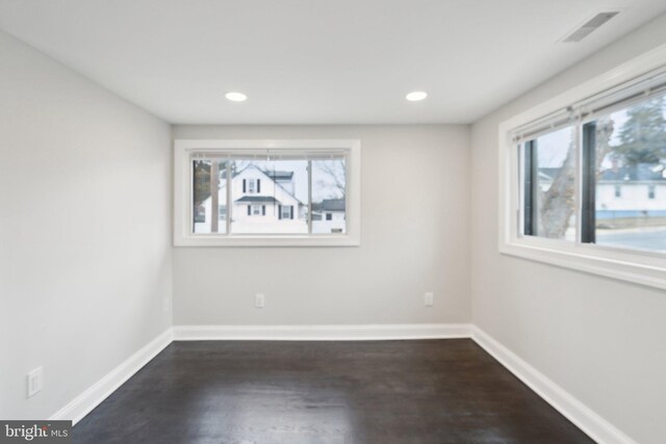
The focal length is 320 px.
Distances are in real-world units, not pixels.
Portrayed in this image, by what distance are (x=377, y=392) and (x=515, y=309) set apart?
4.28 ft

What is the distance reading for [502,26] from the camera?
1.56 m

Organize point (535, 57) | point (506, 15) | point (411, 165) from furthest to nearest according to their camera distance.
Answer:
point (411, 165) → point (535, 57) → point (506, 15)

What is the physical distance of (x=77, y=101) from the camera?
6.64 feet

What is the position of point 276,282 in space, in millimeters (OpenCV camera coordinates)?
(-583, 620, 3256)

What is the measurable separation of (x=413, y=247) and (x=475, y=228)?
0.64 meters

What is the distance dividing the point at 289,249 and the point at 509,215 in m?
2.05

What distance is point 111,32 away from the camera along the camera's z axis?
1.60 metres

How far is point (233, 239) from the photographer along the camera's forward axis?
3230mm

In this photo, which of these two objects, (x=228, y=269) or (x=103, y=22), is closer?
(x=103, y=22)

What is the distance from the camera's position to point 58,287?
188cm

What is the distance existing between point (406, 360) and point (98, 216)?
2657 mm

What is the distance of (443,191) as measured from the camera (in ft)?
10.7

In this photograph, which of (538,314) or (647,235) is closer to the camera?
(647,235)

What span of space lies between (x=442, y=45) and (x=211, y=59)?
1.33 metres

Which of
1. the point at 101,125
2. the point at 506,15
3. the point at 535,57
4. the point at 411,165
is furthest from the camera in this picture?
the point at 411,165

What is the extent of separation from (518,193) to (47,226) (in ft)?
10.8

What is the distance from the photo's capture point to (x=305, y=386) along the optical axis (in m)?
2.36

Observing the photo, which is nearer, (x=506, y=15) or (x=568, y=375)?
(x=506, y=15)

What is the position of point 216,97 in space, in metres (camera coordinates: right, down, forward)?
(-0.90, -0.97, 2.47)

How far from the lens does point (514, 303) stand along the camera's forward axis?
258 cm

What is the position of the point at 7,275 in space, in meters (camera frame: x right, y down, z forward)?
(-1.62, 0.27, 1.58)

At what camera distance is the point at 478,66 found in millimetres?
1968
